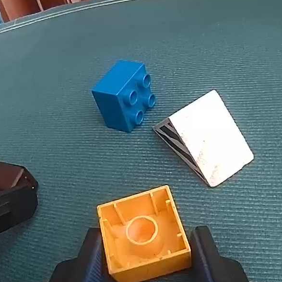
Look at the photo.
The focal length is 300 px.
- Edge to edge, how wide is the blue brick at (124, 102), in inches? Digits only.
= 1.3
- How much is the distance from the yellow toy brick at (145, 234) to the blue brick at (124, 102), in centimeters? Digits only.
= 7.9
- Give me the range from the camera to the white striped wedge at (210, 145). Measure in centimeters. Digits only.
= 14.1
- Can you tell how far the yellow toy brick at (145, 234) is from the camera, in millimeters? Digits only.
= 118
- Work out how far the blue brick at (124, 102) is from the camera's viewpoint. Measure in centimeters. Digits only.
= 16.4
